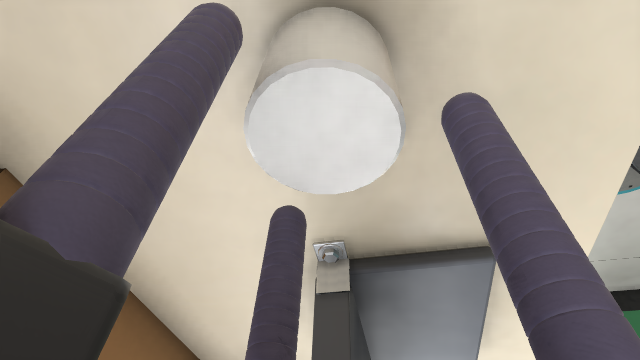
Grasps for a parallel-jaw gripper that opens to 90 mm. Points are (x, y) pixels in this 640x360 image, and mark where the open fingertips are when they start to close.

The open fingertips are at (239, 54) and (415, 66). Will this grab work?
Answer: Yes

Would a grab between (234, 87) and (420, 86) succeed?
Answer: Yes

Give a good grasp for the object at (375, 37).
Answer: [[231, 92], [422, 100]]

